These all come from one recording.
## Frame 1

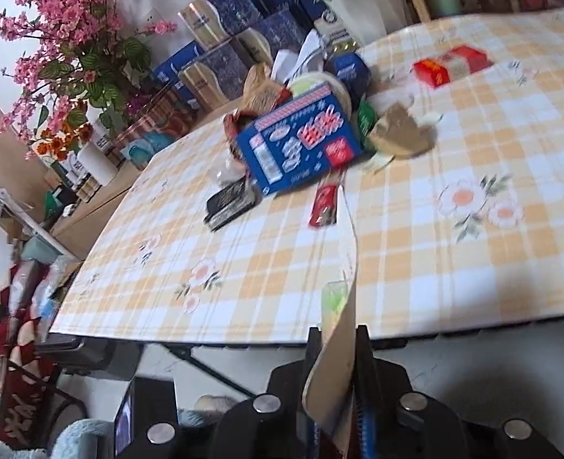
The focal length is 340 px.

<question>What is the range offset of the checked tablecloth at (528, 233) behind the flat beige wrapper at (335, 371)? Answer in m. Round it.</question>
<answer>0.10 m</answer>
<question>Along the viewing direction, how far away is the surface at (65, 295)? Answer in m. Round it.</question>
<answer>1.04 m</answer>
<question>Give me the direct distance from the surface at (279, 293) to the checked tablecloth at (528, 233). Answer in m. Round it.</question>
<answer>0.20 m</answer>
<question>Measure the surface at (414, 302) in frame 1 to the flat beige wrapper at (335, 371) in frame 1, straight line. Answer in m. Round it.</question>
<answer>0.14 m</answer>
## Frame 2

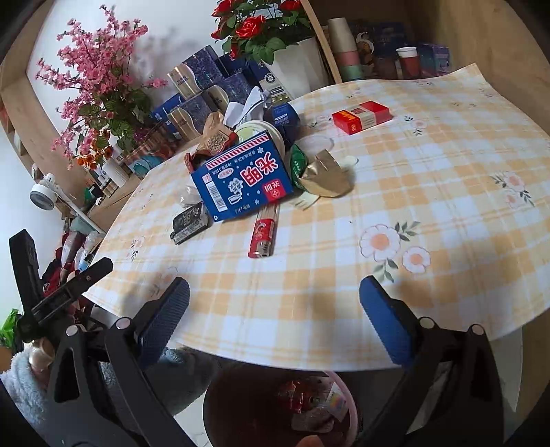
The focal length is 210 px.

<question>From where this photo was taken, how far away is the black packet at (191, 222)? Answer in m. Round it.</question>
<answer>0.29 m</answer>
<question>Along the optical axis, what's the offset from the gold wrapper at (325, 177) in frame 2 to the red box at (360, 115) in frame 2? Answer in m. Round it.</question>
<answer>0.07 m</answer>
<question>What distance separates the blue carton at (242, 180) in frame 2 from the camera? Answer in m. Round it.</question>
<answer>0.25 m</answer>
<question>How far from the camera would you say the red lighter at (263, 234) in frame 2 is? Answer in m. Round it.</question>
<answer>0.23 m</answer>
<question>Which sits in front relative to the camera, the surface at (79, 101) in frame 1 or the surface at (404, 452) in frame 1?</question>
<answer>the surface at (404, 452) in frame 1</answer>
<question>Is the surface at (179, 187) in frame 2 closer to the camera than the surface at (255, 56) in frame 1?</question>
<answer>yep</answer>
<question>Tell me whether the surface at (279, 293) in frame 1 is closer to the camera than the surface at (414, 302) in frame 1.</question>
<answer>nope</answer>
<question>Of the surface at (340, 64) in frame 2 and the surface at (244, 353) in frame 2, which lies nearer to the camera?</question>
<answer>the surface at (244, 353) in frame 2</answer>
